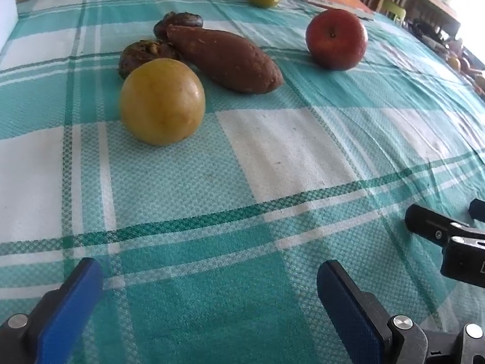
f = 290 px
Query: Depth check: which is nearer the camera, the yellow fruit seen at (x=161, y=100) or the long sweet potato? Reply in plain English.
Result: The yellow fruit.
Query: Can you estimate how far the long sweet potato seen at (x=228, y=58) is from the yellow fruit seen at (x=161, y=100), in cm? No need to be exact. Reply in plain English.
Result: Just about 8 cm.
Query: will need to grip the yellow fruit seen at (x=161, y=100), how wide is it
In cm, please. No need to be exact. Reply in plain English.
Result: Around 5 cm across.
